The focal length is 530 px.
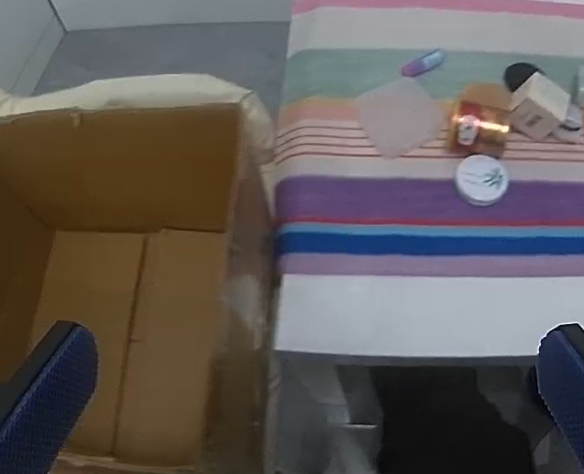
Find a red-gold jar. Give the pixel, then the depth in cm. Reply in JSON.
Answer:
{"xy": [477, 130], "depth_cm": 51.2}

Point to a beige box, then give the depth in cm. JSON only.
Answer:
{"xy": [540, 109], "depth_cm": 51.0}

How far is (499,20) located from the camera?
0.637m

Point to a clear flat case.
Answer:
(398,119)

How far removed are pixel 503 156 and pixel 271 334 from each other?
315 mm

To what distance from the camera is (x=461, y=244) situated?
51.5 cm

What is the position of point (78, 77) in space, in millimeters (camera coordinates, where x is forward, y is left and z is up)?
(1328, 594, 426)

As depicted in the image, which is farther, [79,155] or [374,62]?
[374,62]

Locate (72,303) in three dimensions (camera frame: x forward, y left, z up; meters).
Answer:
(0.577, 0.253, -0.082)

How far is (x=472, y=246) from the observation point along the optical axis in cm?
51.1

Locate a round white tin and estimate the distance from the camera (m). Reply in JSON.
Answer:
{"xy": [481, 179], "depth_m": 0.531}

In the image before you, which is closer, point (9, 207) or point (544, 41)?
point (9, 207)

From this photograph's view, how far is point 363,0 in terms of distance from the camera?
680mm

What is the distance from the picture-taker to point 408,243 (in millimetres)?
522

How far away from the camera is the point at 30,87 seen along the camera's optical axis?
1.317m

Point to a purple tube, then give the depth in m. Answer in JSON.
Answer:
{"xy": [421, 63], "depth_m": 0.602}

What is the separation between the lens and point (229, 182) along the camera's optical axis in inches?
19.29

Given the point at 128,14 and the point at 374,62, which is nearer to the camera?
the point at 374,62

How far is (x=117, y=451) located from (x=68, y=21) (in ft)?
4.334

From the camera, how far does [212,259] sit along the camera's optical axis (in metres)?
0.580

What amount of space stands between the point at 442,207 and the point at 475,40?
0.256 meters

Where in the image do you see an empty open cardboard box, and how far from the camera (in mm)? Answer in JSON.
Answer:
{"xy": [96, 285], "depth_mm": 582}

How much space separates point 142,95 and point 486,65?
41.6 centimetres
